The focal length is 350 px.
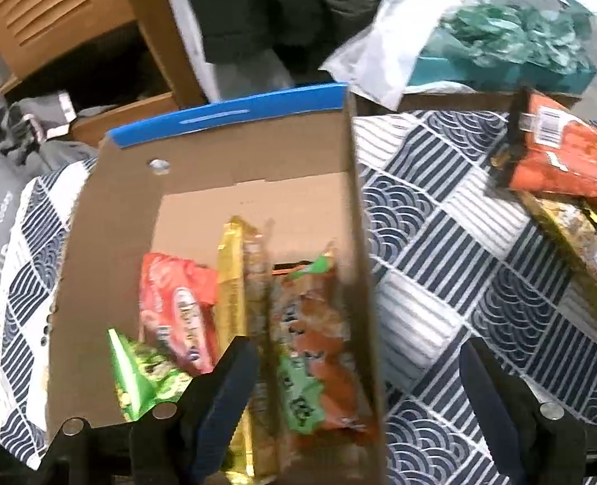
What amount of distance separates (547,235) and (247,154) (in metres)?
0.302

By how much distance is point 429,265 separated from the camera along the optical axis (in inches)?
10.61

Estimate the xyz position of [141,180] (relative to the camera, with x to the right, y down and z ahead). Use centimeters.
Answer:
(-16.7, -6.4, 33.2)

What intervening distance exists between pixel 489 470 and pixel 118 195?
399 mm

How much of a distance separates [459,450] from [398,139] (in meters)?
0.292

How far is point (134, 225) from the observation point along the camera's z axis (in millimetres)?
321

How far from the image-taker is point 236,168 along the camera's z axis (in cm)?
33.0

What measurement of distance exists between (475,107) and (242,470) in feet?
1.794

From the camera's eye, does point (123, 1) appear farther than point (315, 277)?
Yes

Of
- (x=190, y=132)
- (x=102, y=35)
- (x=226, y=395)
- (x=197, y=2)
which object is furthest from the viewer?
(x=102, y=35)

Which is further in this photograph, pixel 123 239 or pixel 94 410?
pixel 123 239

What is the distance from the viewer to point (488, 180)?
30.2 cm

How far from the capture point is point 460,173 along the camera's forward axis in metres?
0.305

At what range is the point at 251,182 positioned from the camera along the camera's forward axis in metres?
0.353

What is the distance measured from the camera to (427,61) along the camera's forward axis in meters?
0.391

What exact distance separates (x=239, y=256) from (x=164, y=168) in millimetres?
137

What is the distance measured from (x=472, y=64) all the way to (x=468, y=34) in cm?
4.4

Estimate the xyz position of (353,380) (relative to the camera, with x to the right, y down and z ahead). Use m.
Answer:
(0.033, 0.089, 0.207)

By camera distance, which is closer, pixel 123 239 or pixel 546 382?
pixel 546 382

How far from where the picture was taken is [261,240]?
12.49 inches

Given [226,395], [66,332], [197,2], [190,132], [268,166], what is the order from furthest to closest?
[197,2] > [268,166] > [190,132] > [66,332] > [226,395]

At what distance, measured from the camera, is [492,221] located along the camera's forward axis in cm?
28.4

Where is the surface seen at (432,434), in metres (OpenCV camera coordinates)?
(0.095, 0.145, 0.215)
